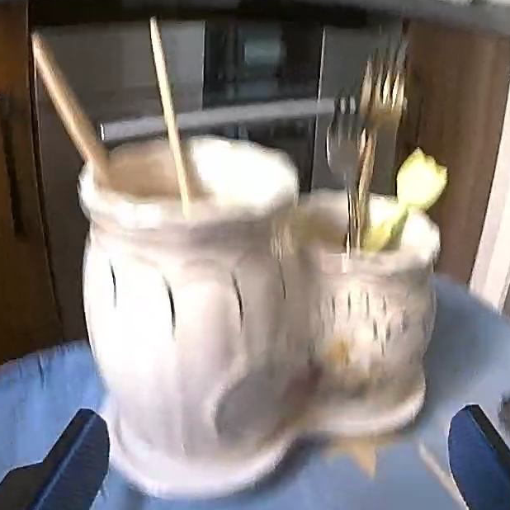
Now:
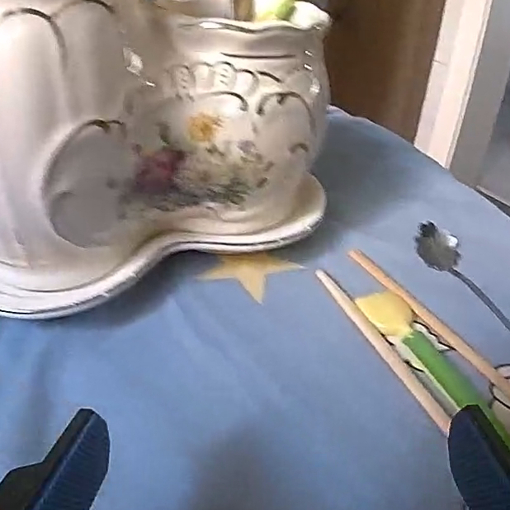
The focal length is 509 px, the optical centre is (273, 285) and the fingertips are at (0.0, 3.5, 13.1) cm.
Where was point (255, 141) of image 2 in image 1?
[382, 360]
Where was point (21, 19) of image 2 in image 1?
[203, 272]
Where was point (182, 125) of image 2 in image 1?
[325, 347]
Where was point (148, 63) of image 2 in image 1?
[299, 296]
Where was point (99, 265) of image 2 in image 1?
[245, 453]
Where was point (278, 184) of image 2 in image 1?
[395, 384]
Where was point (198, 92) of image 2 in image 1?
[338, 319]
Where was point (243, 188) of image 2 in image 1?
[367, 391]
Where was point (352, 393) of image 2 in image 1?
out of view
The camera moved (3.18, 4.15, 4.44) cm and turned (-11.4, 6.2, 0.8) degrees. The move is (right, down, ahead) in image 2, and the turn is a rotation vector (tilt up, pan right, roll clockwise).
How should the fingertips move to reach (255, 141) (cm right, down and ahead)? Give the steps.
Match in image 1: (382, 360)
Lens distortion: small
With the camera's turn undone = (382, 360) rotated by (11.4, -6.2, -0.8) degrees = (325, 257)
Parallax in y = 257 − 141 = 116 px
Pixels from centre = 257 − 285 = -28 px
Depth = (focal length × move down − pixels from centre × move ahead) / parallax = (509 × 4.15 − (-28) × 4.44) / 116 = (2112.35 − (-124.32)) / 116 = 2236.67 / 116 = 19.3 cm
Right of the camera ≈ -0.7 cm
Down from the camera ≈ -5.6 cm
From the fingertips = (right, down, depth) − fingertips = (-0.7, -5.6, 19.3) − (0.0, 3.5, 13.1) = (-0.7, -9.1, 6.2) cm
Between the fingers? no
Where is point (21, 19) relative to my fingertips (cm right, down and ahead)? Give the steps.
Match in image 1: (203, 272)
Lens distortion: too large to triangulate
Depth by eye ≈ 12.0 cm
Right of the camera ≈ -7.3 cm
Down from the camera ≈ -7.7 cm
From the fingertips = (right, down, depth) − fingertips = (-7.3, -7.7, 12.0) − (0.0, 3.5, 13.1) = (-7.3, -11.2, -1.1) cm
Between the fingers? no
